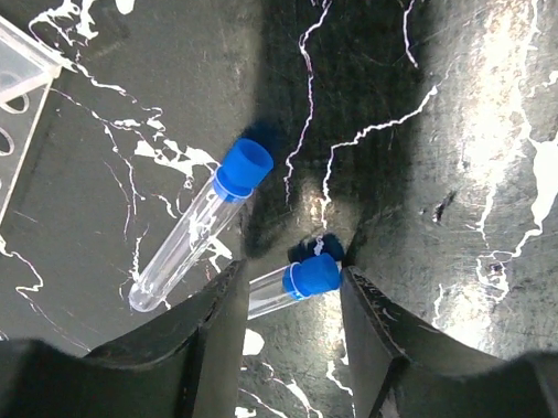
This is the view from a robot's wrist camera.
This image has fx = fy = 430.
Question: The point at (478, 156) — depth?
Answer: 11.6 centimeters

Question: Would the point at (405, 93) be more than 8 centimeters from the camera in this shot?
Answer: Yes

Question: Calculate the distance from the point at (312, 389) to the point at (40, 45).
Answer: 16.7 centimeters

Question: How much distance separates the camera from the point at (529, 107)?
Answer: 10.6 centimeters

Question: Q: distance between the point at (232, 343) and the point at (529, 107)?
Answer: 9.6 centimeters

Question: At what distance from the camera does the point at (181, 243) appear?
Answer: 15.7 centimeters

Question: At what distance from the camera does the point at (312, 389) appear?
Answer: 19.3 centimeters

